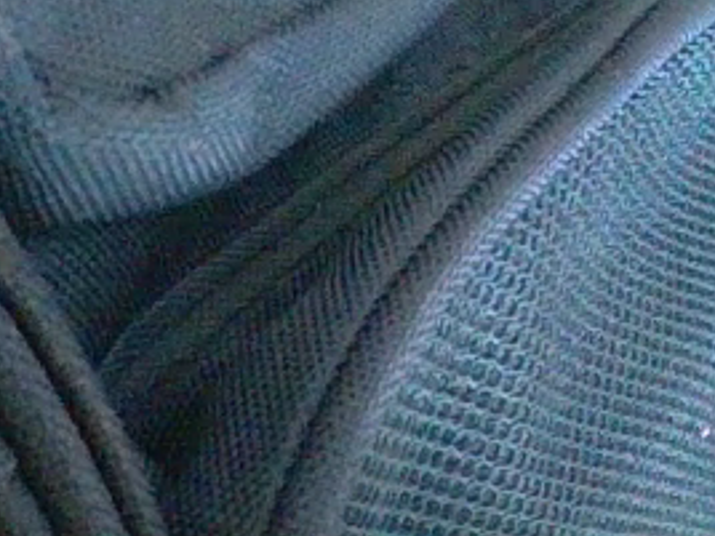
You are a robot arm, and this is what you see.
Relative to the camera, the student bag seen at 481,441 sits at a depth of 11.6 cm.
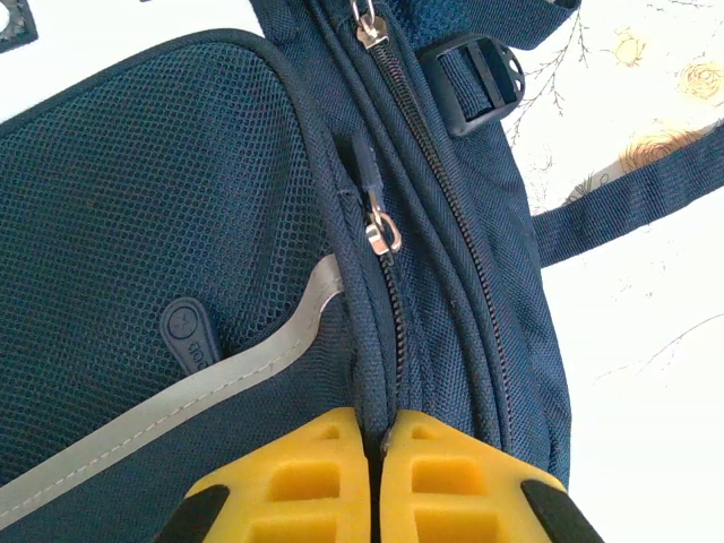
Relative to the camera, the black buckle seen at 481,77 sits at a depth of 16.1 cm.
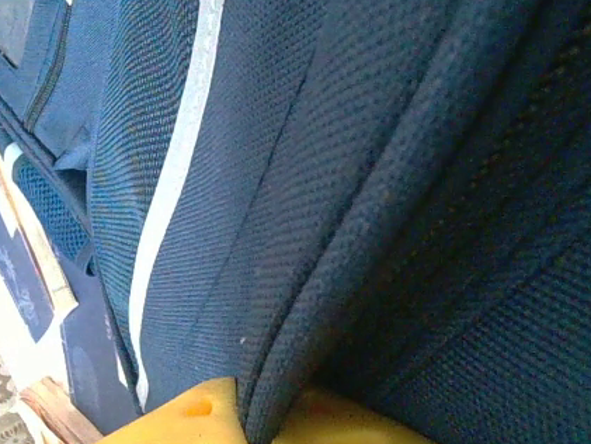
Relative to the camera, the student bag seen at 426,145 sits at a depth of 5.4 cm.
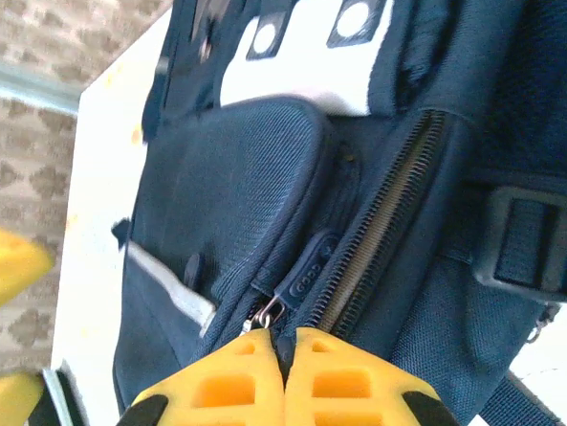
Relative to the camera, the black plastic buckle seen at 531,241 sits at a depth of 11.6 cm.
